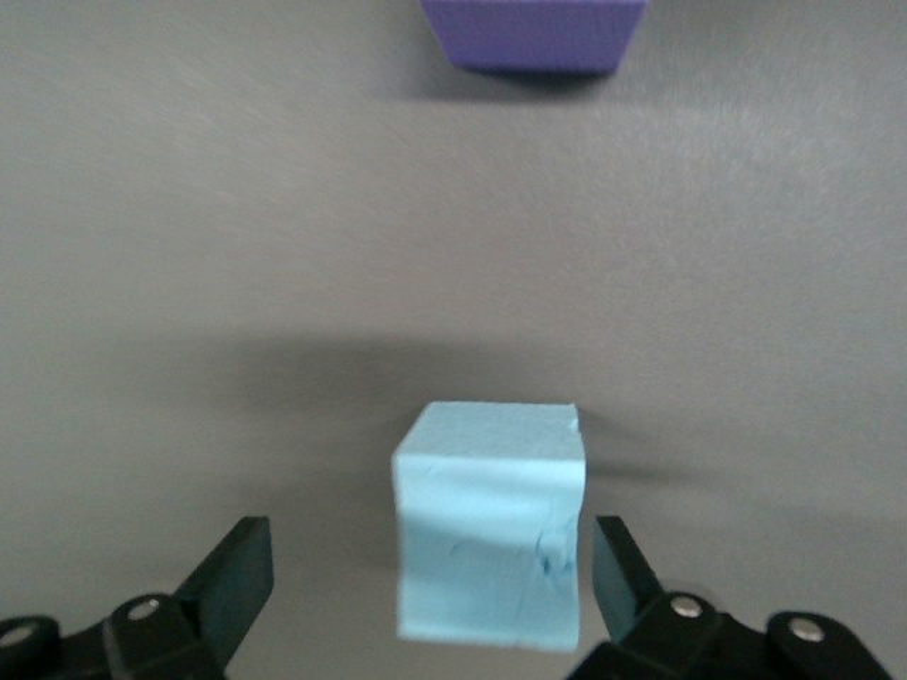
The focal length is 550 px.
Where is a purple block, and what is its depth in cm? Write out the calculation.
Location: (532, 34)
Endpoints: (435, 38), (632, 38)
Apparent span = 632 - 435 = 197 px
True span: about 6.2 cm
Depth = focal length * true span / apparent span = 550 * 6.2 / 197 = 17.3 cm
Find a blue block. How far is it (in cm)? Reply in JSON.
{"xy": [489, 544], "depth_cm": 15.6}
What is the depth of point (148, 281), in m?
0.234
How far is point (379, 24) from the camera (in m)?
0.204
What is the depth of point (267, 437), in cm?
23.8
